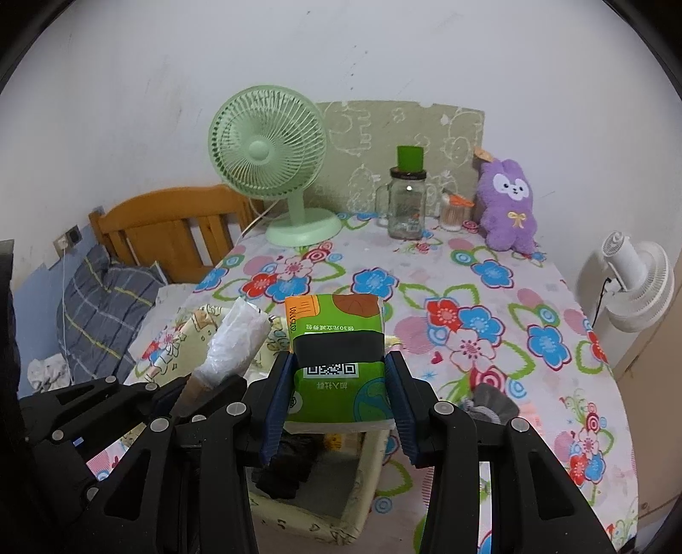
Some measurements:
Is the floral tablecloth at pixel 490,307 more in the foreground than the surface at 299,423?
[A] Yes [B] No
[B]
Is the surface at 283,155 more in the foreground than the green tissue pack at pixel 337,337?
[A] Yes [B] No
[B]
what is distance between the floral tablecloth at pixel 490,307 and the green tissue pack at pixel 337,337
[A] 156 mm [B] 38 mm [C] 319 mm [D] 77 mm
[C]
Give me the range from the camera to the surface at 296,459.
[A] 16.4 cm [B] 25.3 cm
[A]
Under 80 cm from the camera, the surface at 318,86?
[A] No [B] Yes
[B]
